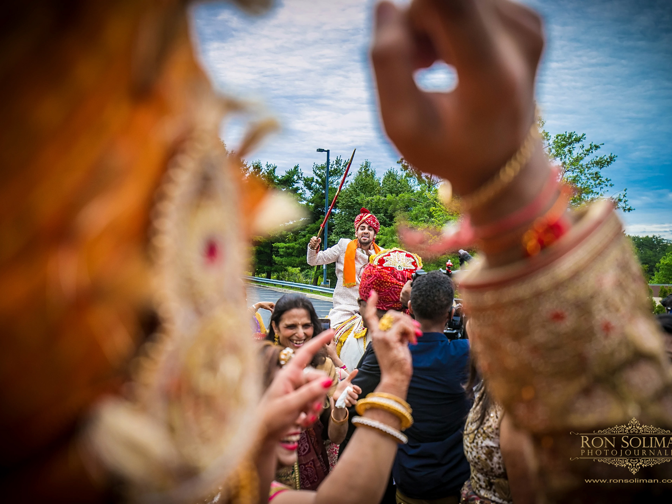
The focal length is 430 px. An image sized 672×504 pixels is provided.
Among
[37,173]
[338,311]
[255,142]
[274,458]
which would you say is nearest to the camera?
[37,173]

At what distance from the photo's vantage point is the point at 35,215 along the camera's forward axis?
443mm

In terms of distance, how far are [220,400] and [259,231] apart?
0.89ft

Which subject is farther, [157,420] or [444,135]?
[444,135]

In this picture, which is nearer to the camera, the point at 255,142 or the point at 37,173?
the point at 37,173

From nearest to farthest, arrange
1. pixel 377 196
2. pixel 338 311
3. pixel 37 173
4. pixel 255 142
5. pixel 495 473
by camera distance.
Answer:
1. pixel 37 173
2. pixel 255 142
3. pixel 495 473
4. pixel 338 311
5. pixel 377 196

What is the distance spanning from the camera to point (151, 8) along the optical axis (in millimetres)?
502

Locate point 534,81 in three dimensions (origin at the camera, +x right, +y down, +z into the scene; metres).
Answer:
(0.34, -0.29, 0.73)

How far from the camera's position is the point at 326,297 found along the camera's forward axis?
816 inches

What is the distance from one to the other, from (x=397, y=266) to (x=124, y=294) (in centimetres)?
540

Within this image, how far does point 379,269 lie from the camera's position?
543 cm

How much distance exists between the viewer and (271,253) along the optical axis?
21.0m

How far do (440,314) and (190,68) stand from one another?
365cm

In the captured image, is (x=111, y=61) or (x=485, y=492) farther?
(x=485, y=492)

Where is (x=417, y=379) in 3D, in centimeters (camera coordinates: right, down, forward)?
(71, 111, 375)

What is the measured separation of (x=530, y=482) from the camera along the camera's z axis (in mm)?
2251

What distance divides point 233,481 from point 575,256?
78 centimetres

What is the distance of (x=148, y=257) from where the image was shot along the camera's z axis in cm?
52

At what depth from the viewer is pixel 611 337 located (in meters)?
0.69

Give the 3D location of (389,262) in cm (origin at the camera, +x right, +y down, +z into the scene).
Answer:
(72, 14, 588)

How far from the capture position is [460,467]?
3.66 metres

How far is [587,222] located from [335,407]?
315 cm

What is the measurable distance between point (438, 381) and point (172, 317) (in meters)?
3.52
